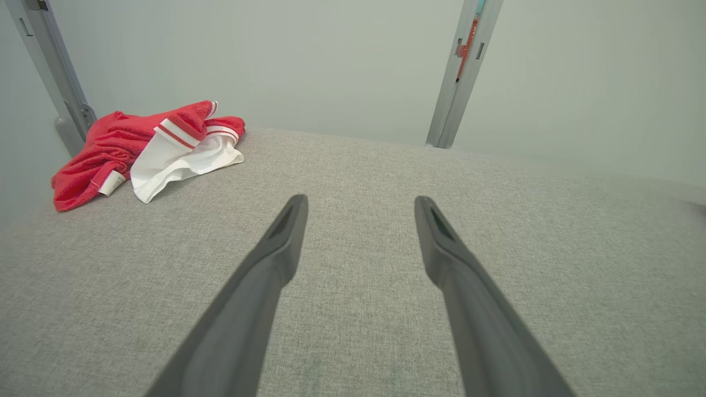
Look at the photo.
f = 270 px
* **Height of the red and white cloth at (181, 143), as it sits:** 60 mm
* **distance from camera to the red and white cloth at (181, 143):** 277 mm
